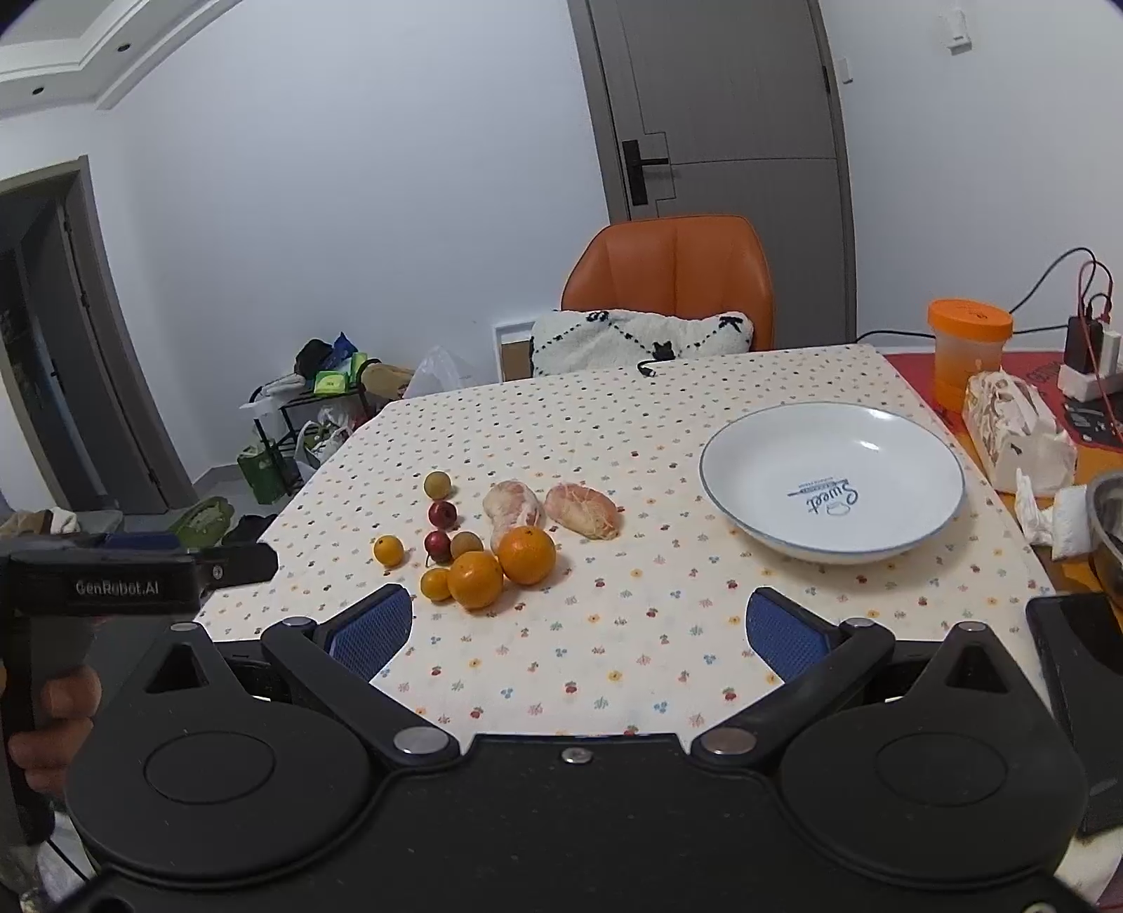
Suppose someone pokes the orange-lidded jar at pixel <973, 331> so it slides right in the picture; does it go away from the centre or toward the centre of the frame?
away from the centre
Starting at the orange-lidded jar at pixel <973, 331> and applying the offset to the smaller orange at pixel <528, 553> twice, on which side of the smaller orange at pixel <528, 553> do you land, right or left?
left
